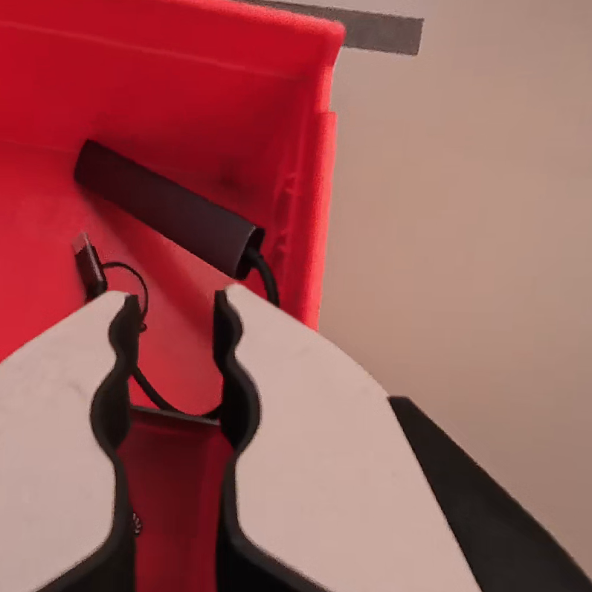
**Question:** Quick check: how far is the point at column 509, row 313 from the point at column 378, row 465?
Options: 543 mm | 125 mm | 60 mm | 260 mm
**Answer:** 260 mm

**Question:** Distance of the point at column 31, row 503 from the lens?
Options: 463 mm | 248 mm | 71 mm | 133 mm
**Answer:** 71 mm

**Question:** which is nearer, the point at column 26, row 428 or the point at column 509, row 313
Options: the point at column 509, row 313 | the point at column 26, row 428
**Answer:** the point at column 26, row 428

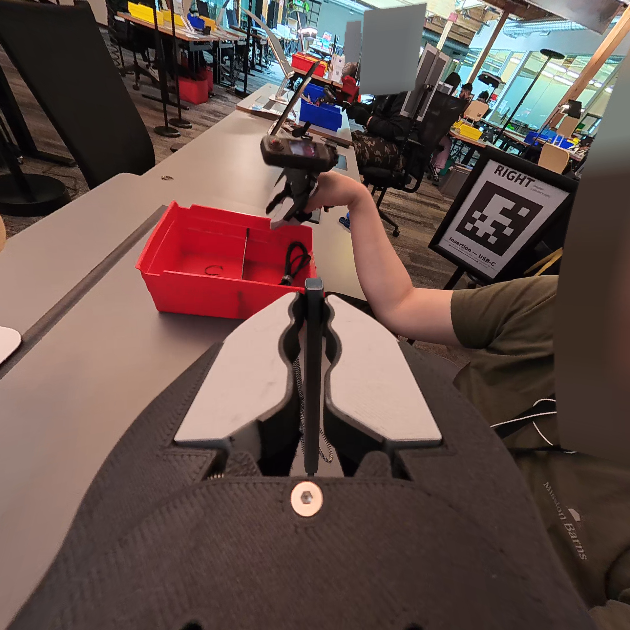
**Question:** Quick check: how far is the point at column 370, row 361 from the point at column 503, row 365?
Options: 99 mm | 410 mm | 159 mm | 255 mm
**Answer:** 410 mm

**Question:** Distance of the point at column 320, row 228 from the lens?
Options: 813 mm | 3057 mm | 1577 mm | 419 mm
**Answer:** 813 mm

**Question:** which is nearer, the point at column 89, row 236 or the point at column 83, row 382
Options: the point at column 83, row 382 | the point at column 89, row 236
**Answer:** the point at column 83, row 382

